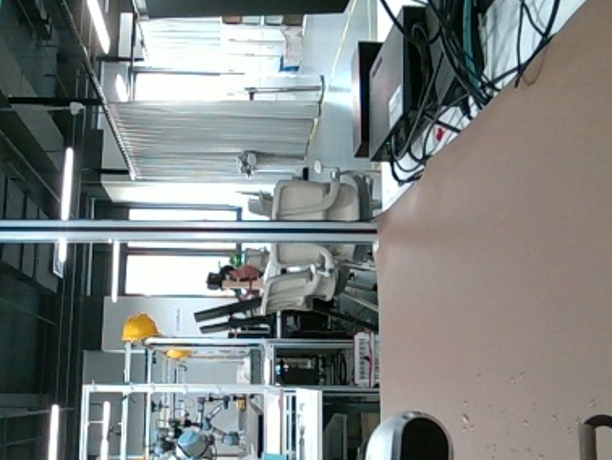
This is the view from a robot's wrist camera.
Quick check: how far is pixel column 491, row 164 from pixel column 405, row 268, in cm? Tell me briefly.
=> As the crow flies, pixel column 491, row 164 to pixel column 405, row 268 is 37.4 cm.
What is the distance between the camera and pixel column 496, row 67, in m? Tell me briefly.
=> From where the picture was taken, pixel column 496, row 67 is about 0.798 m away.
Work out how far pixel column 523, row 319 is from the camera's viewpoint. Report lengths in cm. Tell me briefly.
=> Pixel column 523, row 319 is at a depth of 68.6 cm.
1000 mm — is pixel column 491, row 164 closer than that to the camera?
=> Yep.
